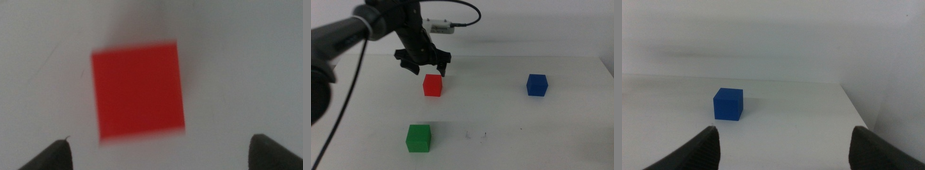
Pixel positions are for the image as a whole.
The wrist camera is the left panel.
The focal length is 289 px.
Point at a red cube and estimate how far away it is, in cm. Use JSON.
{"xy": [137, 91], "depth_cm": 16.1}
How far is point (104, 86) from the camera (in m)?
0.161
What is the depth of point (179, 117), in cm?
16.7
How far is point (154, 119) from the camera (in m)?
0.163
